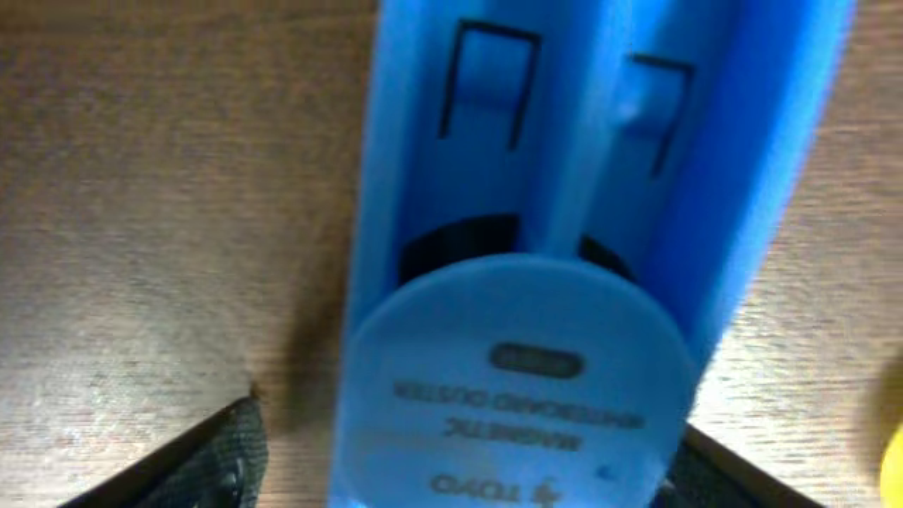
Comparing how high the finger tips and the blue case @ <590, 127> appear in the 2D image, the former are lower.
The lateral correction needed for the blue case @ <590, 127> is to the right.
